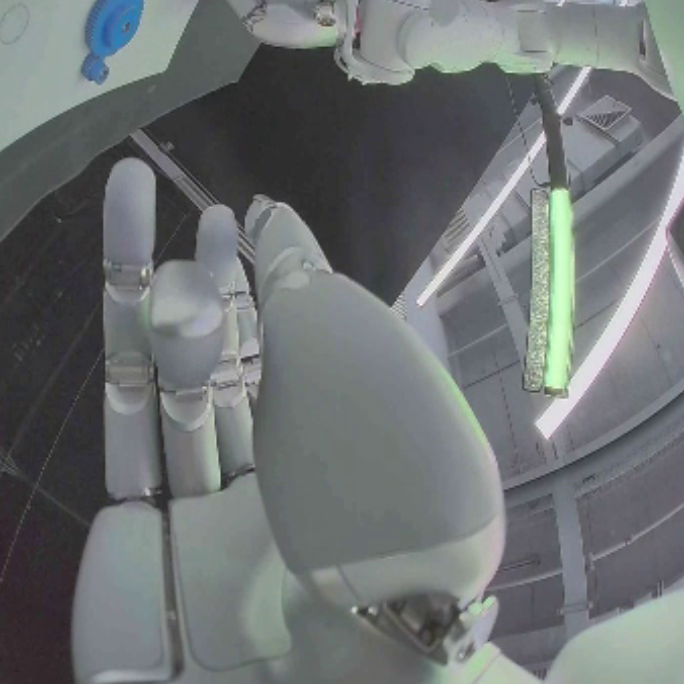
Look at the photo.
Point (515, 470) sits 2.3 m from the camera.
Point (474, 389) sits 2.9 m from the camera.
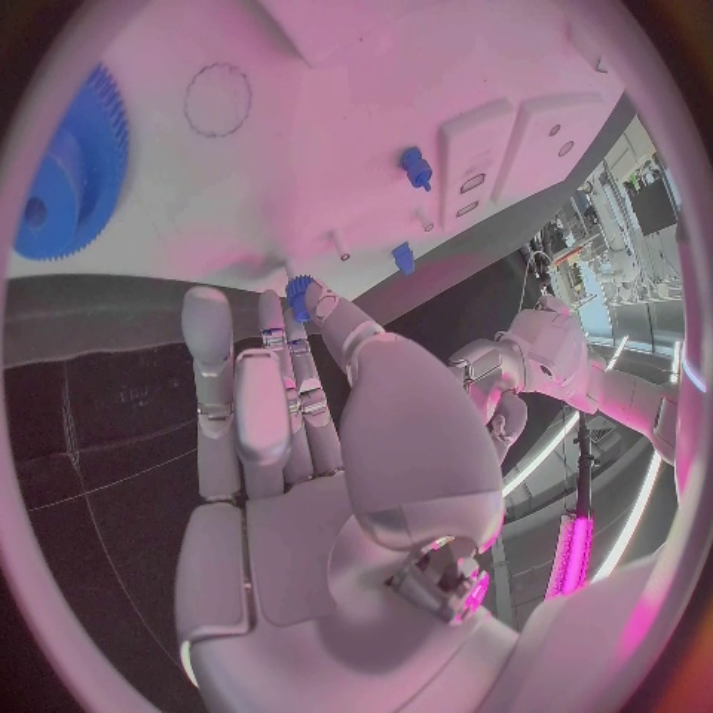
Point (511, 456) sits 1.0 m from the camera.
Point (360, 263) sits 0.2 m from the camera.
